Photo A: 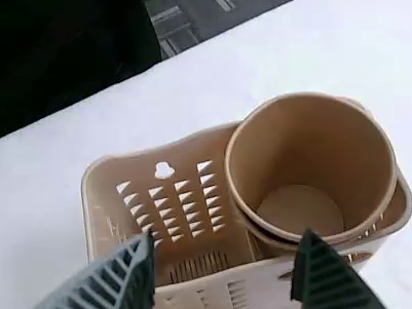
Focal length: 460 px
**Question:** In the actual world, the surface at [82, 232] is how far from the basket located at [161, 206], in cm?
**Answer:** 12.8

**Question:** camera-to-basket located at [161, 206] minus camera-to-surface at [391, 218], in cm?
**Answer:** 7.7

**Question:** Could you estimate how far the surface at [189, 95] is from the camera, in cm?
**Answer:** 44.7

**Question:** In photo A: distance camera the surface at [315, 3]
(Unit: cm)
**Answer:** 48.6

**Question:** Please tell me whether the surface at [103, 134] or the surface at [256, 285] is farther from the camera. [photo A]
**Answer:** surface at [103, 134]

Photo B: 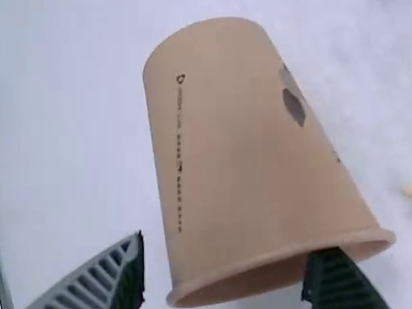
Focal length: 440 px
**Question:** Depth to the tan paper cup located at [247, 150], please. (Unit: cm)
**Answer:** 11.8

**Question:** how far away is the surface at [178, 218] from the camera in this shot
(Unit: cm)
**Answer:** 12.3

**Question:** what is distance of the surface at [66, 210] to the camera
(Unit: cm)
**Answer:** 32.6

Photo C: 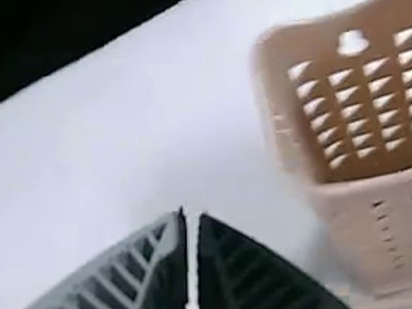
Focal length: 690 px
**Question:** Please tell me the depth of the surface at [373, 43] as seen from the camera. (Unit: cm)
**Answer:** 28.4

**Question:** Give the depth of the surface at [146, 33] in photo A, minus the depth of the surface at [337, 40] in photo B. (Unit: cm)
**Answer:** 61.9

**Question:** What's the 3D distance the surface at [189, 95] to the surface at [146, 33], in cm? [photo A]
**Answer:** 37.7

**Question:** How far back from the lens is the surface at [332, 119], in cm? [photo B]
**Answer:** 16.7

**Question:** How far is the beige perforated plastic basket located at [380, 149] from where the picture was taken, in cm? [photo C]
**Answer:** 36.1

